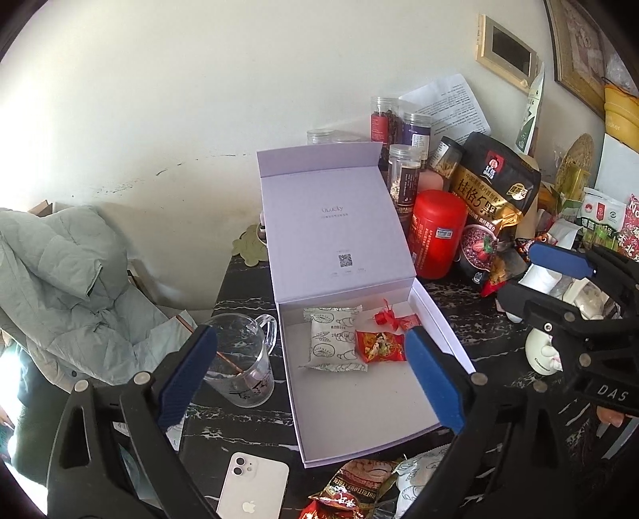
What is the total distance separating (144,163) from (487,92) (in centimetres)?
89.8

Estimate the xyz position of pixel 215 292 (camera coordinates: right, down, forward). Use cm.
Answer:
(-32.6, 12.2, 77.4)

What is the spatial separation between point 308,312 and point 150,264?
64.6 cm

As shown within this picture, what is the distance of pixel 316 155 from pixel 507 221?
0.35 metres

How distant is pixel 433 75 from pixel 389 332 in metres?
0.54

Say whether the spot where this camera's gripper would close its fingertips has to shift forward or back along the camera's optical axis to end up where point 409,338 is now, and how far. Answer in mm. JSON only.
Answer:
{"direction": "back", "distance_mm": 26}

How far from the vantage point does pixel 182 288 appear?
0.77 m

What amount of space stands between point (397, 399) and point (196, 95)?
2.218 ft

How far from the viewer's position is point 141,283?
2.451 ft

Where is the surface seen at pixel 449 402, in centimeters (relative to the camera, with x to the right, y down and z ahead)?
(4.7, 5.0, 6.3)

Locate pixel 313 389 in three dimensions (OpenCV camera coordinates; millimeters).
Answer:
(2, 175, 287)

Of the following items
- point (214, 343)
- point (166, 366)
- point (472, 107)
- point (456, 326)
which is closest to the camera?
point (166, 366)

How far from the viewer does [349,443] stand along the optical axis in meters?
0.23

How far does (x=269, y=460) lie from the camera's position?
205mm

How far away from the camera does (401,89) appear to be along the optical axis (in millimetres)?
419

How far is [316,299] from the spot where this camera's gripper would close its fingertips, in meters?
0.22

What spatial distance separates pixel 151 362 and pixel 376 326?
0.59m

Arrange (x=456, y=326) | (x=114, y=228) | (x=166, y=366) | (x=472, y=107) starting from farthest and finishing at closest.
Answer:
(x=114, y=228) > (x=472, y=107) > (x=456, y=326) > (x=166, y=366)

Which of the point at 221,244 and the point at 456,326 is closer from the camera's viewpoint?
the point at 456,326

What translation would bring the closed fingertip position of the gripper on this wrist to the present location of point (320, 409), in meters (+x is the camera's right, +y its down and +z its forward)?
(0.011, 0.158, 0.133)

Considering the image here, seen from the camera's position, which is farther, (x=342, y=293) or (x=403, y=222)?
(x=403, y=222)

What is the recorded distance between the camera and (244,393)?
0.23 m

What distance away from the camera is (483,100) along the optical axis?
39.8cm

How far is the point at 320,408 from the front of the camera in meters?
0.27

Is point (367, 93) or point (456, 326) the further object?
point (367, 93)

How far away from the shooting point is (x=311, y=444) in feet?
0.74

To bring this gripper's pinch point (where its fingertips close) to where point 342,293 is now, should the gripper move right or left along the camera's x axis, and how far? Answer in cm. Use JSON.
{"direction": "right", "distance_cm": 4.4}
